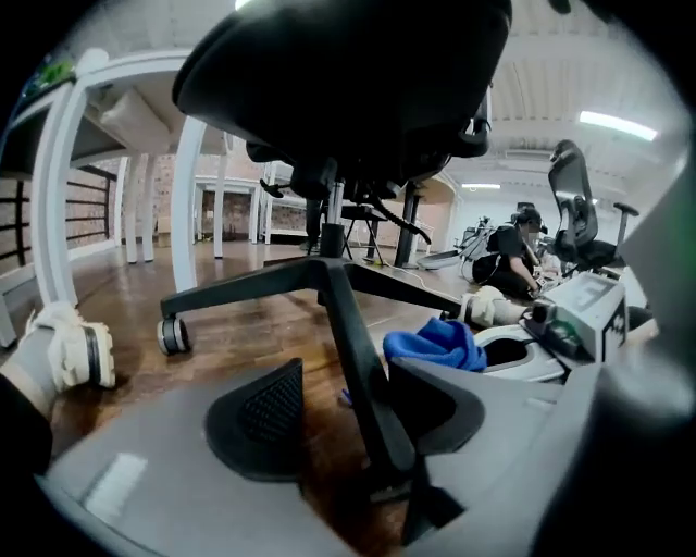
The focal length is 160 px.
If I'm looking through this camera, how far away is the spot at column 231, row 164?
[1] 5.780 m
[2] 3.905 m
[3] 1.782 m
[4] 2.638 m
3
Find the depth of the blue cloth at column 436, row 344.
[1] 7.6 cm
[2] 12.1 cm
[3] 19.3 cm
2
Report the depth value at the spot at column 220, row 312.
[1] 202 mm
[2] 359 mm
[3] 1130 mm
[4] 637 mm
2
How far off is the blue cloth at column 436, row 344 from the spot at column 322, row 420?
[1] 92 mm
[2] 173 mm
2
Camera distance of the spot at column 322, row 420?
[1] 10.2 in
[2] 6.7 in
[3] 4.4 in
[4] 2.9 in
2
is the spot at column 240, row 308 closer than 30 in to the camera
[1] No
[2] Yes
2
